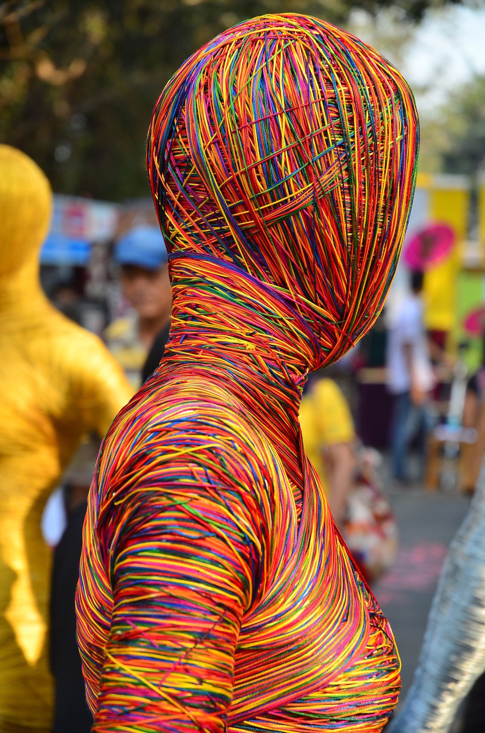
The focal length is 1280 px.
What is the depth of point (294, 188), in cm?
226.0
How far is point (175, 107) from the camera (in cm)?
229.2
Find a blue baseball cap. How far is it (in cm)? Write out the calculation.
Position in the image: (142, 248)
Edge pixels: (114, 248), (166, 248)
Apparent size = 166 − 114 = 52 px
Real size ≈ 18.1 cm
Depth = focal length × real size / apparent size = 1280 × 18.1 / 52 = 445.5 cm
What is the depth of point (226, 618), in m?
2.16
